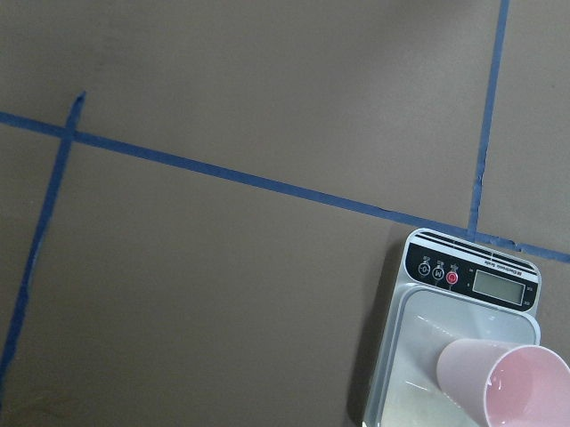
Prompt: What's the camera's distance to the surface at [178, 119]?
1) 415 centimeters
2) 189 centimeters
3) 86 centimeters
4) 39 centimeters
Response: 4

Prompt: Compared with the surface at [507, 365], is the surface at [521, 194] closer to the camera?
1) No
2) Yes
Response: 1

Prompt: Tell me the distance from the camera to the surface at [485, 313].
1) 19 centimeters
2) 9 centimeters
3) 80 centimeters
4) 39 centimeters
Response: 4

